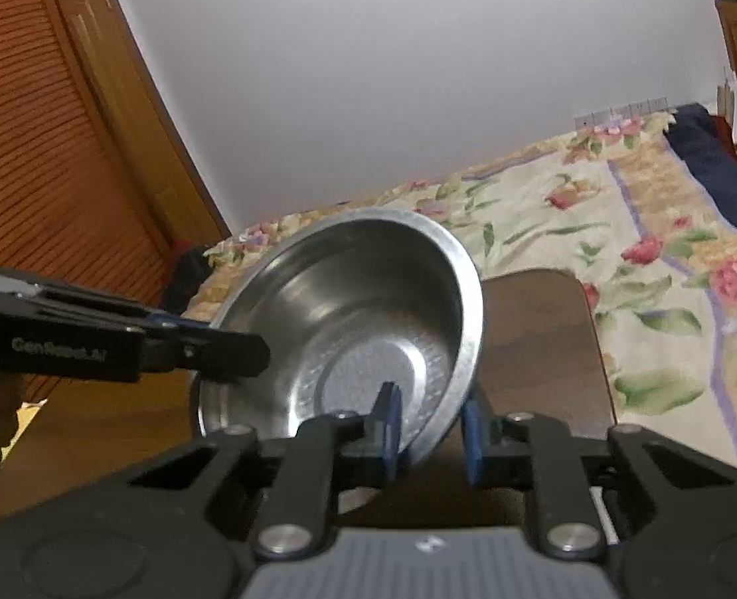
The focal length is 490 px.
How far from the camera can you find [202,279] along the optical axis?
1324 mm

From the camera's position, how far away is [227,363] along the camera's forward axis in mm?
181

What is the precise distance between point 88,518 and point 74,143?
1386mm

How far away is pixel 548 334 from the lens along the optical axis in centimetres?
26.1

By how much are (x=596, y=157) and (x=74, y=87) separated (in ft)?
4.643

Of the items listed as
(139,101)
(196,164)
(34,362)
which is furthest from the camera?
(196,164)

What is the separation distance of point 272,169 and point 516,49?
3.965 feet

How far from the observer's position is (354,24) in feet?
5.769

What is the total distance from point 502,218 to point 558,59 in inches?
43.16

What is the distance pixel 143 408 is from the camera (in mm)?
410

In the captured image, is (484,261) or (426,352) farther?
(484,261)

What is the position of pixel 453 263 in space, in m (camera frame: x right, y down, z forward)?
(0.024, -0.010, 0.140)

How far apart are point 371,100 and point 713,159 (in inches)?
56.11

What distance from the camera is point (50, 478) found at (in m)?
0.379

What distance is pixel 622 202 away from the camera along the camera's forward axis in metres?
0.831

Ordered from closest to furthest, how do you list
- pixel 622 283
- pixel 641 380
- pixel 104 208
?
pixel 641 380, pixel 622 283, pixel 104 208

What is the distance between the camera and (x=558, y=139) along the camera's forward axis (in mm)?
1151

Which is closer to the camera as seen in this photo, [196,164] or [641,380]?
[641,380]

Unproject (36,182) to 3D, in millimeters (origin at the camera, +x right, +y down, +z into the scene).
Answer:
(-844, -276, 1001)

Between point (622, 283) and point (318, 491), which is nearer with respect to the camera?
point (318, 491)

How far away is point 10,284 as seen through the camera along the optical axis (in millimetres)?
186

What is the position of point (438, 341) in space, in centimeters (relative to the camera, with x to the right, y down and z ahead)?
(2.3, 1.4, 16.2)

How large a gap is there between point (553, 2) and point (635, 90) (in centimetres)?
48.3
